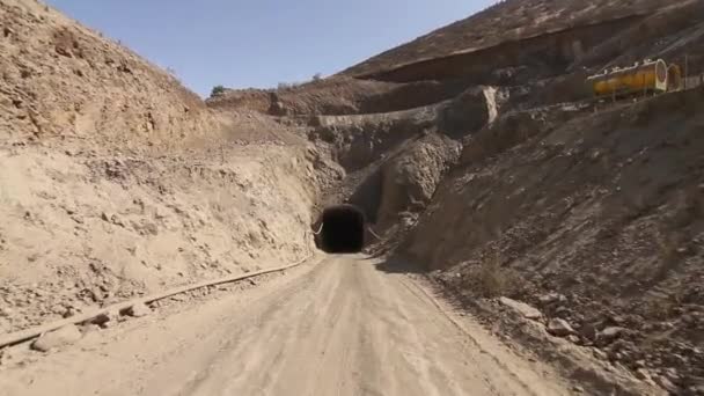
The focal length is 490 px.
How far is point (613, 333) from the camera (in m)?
6.229
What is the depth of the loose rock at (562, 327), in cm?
698.2
